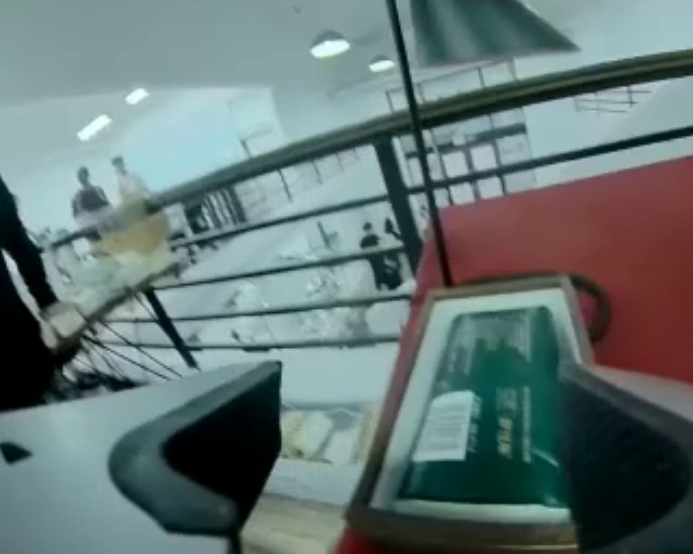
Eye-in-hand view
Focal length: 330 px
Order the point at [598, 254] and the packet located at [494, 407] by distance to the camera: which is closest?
The packet located at [494, 407] is the nearer one.
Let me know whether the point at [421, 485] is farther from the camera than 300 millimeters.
No.
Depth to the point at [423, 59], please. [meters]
0.245 meters or so.
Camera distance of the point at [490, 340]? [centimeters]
Roughly 22.7 centimeters from the viewpoint.
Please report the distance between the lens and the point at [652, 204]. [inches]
The point at [652, 204] sits about 17.0 inches away.
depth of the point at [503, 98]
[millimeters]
About 716 millimeters from the camera.
